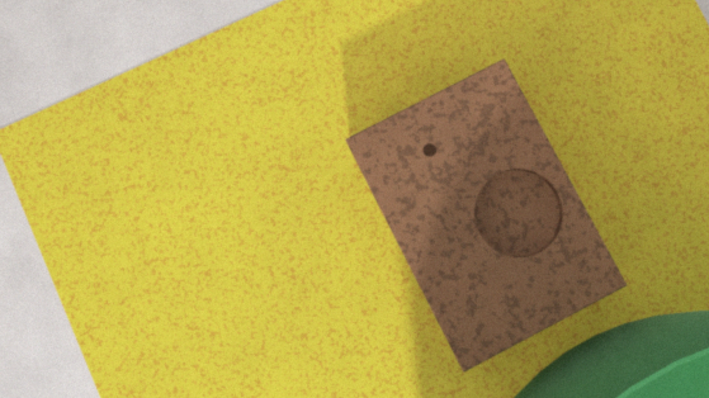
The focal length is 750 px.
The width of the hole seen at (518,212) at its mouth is 30 millimeters.
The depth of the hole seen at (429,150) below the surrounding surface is 6 millimeters.
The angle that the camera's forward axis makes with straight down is 5°.
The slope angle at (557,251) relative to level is 1°.
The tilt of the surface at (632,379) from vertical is 1°.
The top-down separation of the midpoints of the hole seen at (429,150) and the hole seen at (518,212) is 37 millimeters.
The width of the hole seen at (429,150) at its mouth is 5 millimeters.
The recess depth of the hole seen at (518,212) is 6 millimeters.
